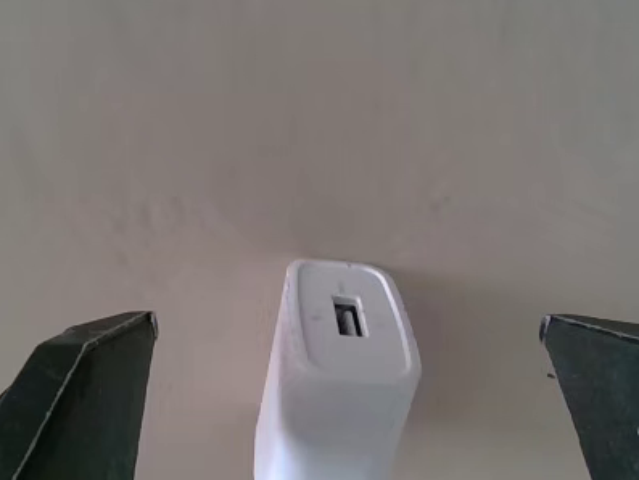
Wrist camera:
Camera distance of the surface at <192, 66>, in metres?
0.115 m
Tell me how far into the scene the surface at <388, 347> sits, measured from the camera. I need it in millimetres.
102 mm
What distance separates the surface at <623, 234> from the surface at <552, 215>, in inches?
0.7 in
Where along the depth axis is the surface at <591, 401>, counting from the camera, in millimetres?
92 mm
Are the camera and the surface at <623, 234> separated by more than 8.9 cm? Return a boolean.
True
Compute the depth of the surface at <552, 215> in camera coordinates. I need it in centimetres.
13.6 cm
